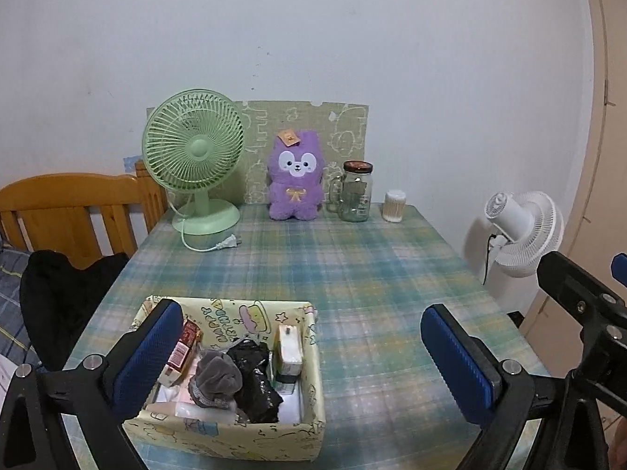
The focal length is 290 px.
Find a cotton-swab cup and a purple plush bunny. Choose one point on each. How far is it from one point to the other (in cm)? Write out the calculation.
Cotton-swab cup: pixel (394, 206), depth ~ 70.1 cm
Purple plush bunny: pixel (296, 183), depth ~ 67.7 cm
Difference in the image plane ~ 25.3 cm
Depth difference = 70.1 - 67.7 = 2.4 cm
Total distance = sqrt(difference in the image plane**2 + depth difference**2) = sqrt(25.3**2 + 2.4**2) = 25.4 cm
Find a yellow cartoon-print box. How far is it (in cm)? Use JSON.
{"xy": [222, 436], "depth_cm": 17.5}
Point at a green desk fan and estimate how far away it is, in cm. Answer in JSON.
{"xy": [196, 159], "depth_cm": 51.8}
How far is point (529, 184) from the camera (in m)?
0.833
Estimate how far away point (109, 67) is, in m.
0.581
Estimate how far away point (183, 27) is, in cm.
56.8
